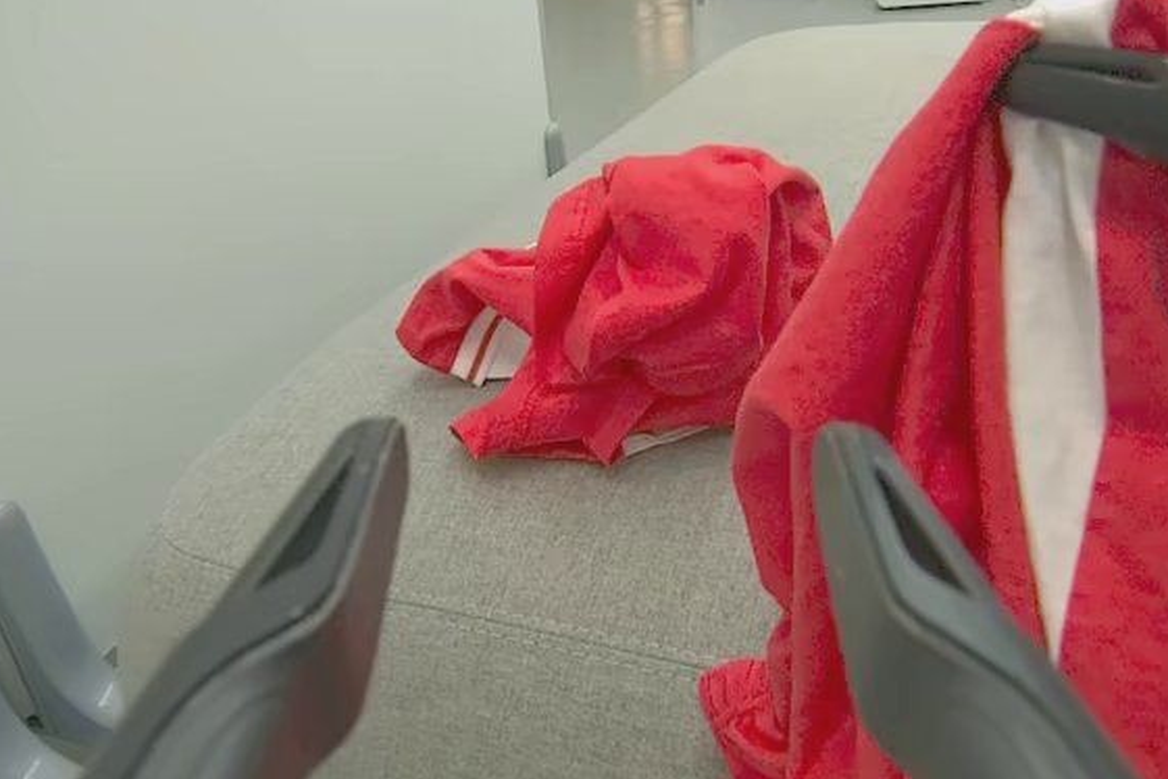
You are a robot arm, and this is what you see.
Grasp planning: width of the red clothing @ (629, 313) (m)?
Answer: 0.101
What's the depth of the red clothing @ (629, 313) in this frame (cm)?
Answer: 34.9
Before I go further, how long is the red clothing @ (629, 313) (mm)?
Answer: 165
